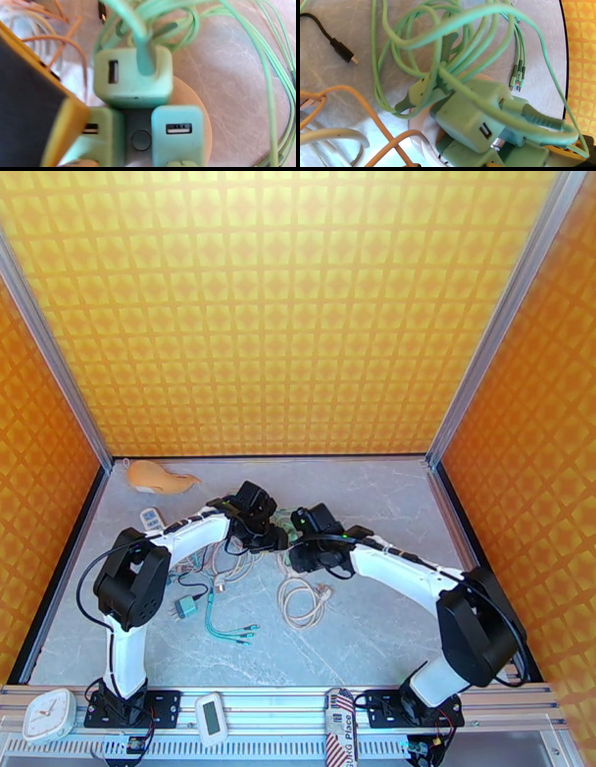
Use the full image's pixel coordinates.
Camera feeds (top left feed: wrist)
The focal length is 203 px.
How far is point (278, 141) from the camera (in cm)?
14.9
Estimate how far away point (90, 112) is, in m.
0.091
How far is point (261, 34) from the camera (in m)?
0.155
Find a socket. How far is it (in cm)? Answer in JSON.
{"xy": [177, 147], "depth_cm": 8.8}
